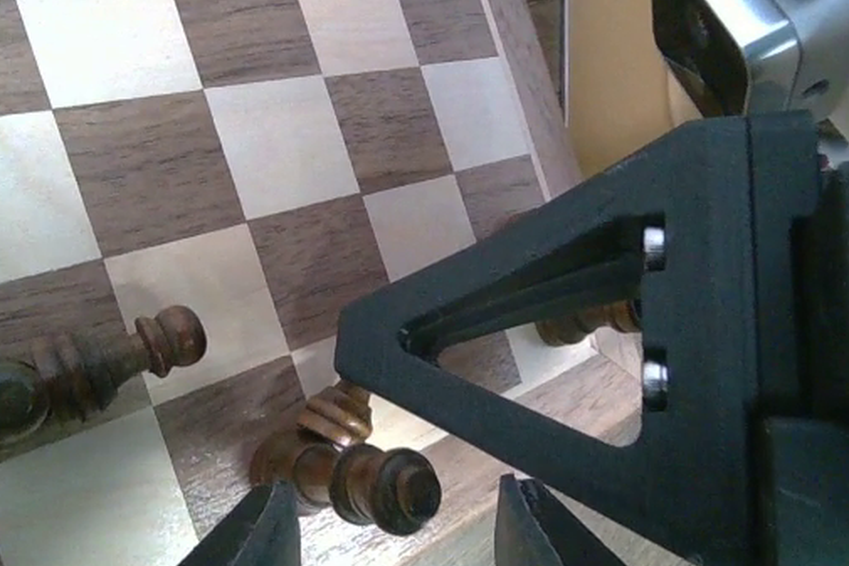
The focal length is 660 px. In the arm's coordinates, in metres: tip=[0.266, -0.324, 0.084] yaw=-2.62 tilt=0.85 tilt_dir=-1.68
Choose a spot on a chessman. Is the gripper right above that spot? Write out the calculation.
Chessman: at (385, 489)
Where the gripper would land: (394, 519)
Offset right in the picture ≈ -0.001 m
Offset up in the picture ≈ 0.004 m
Picture right, in the arm's axes = (cos(yaw), sin(yaw)) = (cos(-2.62), sin(-2.62)) = (-0.867, -0.498)
Picture up, in the arm's axes = (-sin(yaw), cos(yaw)) = (0.498, -0.867)
Move = offset right × picture right + offset up × picture up = -0.001 × (-0.867, -0.498) + 0.004 × (0.498, -0.867) = (0.003, -0.003) m
Goal = tip + move = (0.266, -0.324) + (0.003, -0.003) = (0.269, -0.327) m
Distance to move = √(0.003² + (-0.003)²) = 0.004 m
Lined up (within 0.02 m)? 0.004 < 0.02, so yes
